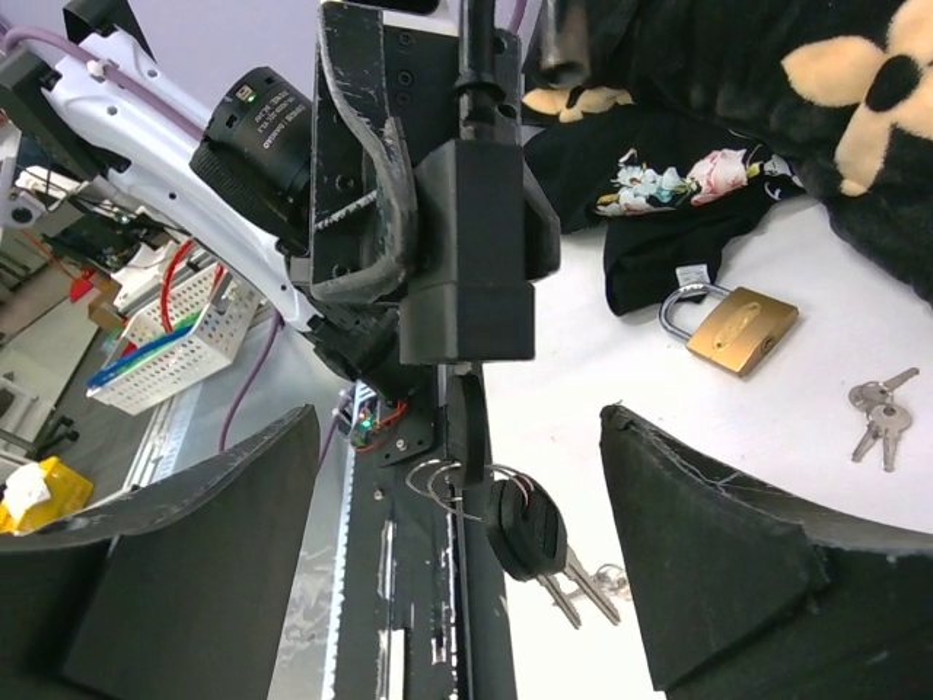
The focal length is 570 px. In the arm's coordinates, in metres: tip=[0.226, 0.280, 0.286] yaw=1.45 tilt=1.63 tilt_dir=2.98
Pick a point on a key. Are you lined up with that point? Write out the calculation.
Key: at (526, 528)
Where the gripper would land, going straight down: (459, 416)
Gap right in the picture ≈ 0.007 m
Gap up in the picture ≈ -0.024 m
Picture right, in the arm's axes = (cos(yaw), sin(yaw)) = (cos(1.45), sin(1.45)) = (0.121, 0.993)
Picture up, in the arm's axes = (-sin(yaw), cos(yaw)) = (-0.993, 0.121)
Move = gap right × picture right + gap up × picture up = 0.007 × (0.121, 0.993) + (-0.024) × (-0.993, 0.121) = (0.025, 0.004) m
Goal = tip + move = (0.226, 0.280) + (0.025, 0.004) = (0.251, 0.284) m
Length of the move = √(0.025² + 0.004²) = 0.025 m
Lined up (within 0.02 m)? 0.025 ≥ 0.02, so no
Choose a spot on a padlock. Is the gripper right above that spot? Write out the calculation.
Padlock: at (747, 324)
Where the gripper would land, going straight down: (459, 416)
Gap right in the picture ≈ 0.097 m
Gap up in the picture ≈ 0.214 m
Picture right, in the arm's axes = (cos(yaw), sin(yaw)) = (cos(1.45), sin(1.45)) = (0.121, 0.993)
Picture up, in the arm's axes = (-sin(yaw), cos(yaw)) = (-0.993, 0.121)
Move = gap right × picture right + gap up × picture up = 0.097 × (0.121, 0.993) + 0.214 × (-0.993, 0.121) = (-0.201, 0.122) m
Goal = tip + move = (0.226, 0.280) + (-0.201, 0.122) = (0.025, 0.402) m
Length of the move = √((-0.201)² + 0.122²) = 0.235 m
Lined up (within 0.02 m)? 0.235 ≥ 0.02, so no
